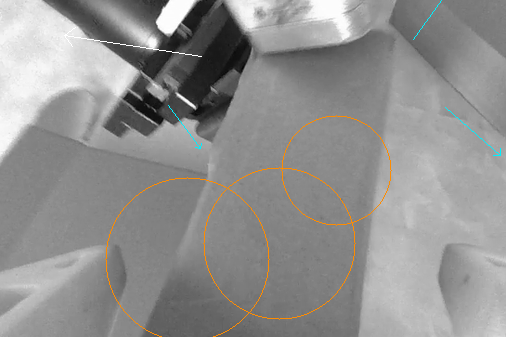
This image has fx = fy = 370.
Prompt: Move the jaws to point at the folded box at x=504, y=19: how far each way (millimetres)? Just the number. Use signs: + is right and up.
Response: 153, 30

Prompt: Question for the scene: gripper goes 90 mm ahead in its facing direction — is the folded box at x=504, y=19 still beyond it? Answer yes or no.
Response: yes

